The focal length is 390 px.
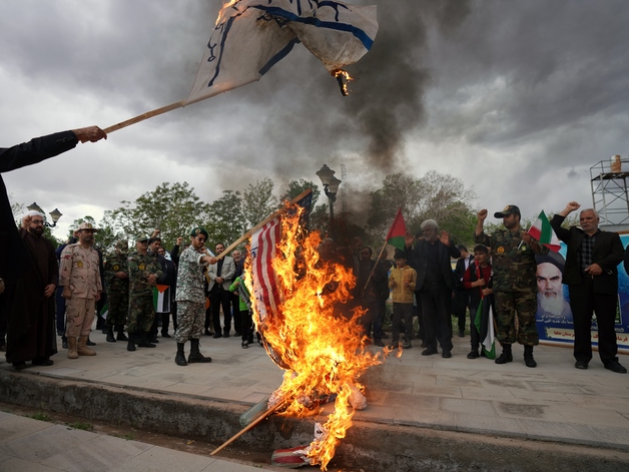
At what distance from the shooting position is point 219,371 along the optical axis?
199 inches

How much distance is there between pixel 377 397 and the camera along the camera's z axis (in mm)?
3820

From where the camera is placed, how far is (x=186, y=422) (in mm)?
3626

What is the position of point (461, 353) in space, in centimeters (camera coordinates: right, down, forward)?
(244, 197, 668)

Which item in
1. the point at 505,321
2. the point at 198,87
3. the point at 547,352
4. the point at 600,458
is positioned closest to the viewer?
the point at 600,458

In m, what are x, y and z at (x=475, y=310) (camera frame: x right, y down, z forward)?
(2.82, 1.31, 7.08)

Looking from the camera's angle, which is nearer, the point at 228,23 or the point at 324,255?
the point at 228,23

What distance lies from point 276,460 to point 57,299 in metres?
7.81

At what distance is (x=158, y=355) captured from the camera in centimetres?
631

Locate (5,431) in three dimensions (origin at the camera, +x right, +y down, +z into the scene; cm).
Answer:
(-277, 175, 332)

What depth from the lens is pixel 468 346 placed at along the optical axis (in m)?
7.45

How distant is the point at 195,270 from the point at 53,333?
230cm

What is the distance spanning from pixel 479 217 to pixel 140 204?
24350 mm

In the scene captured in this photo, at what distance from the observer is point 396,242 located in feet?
24.1

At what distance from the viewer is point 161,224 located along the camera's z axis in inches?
1002

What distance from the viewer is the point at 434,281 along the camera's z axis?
21.8 feet

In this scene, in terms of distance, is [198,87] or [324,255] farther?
[324,255]

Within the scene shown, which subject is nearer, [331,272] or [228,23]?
[228,23]

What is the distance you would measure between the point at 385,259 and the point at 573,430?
609cm

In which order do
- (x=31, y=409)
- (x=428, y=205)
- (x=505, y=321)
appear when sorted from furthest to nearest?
(x=428, y=205), (x=505, y=321), (x=31, y=409)

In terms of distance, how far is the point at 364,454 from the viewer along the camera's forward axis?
305 centimetres

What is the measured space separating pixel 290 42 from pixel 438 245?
4152 millimetres

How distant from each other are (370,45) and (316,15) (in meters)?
0.65
